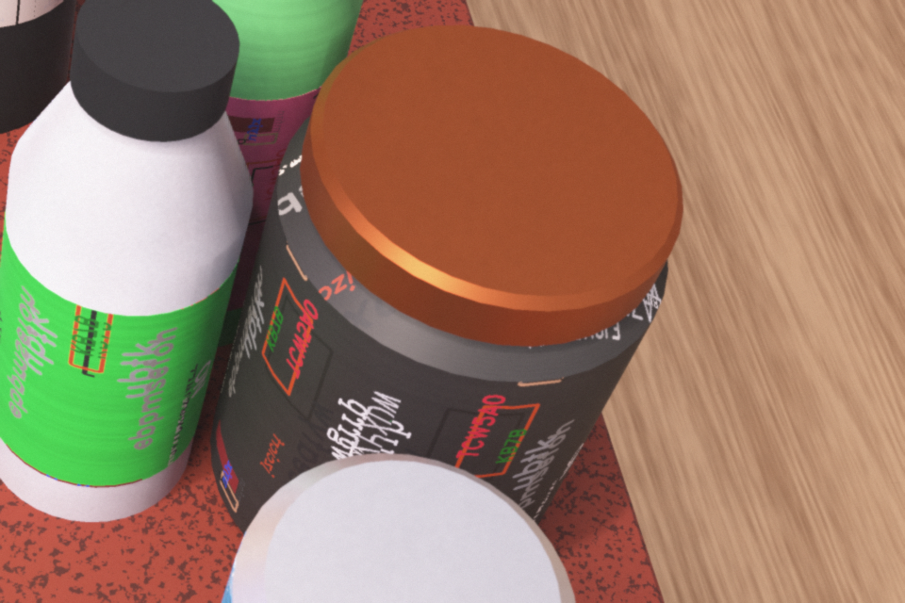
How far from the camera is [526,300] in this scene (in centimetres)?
31.7

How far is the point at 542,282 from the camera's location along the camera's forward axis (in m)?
0.320

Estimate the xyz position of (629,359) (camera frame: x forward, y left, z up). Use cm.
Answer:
(35.5, -3.7, -1.2)

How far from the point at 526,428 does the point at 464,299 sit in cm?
4.1

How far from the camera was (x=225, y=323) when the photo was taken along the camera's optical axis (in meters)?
0.431

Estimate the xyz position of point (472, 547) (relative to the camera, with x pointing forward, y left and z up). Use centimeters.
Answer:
(25.7, -0.3, -3.7)

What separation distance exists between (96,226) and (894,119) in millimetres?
1419

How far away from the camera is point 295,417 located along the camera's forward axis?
357 millimetres

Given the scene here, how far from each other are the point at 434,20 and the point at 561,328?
0.238 metres

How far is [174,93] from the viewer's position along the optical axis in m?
0.305

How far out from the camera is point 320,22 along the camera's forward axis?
36.0 centimetres

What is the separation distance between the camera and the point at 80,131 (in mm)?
318

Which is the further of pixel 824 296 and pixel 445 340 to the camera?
pixel 824 296

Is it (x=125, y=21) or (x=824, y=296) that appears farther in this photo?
(x=824, y=296)

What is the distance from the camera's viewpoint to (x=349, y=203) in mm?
320

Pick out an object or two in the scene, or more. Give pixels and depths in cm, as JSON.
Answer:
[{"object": "jar", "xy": [448, 268], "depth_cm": 31.6}]

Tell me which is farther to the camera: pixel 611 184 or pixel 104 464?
pixel 104 464

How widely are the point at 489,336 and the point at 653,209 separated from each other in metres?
0.045
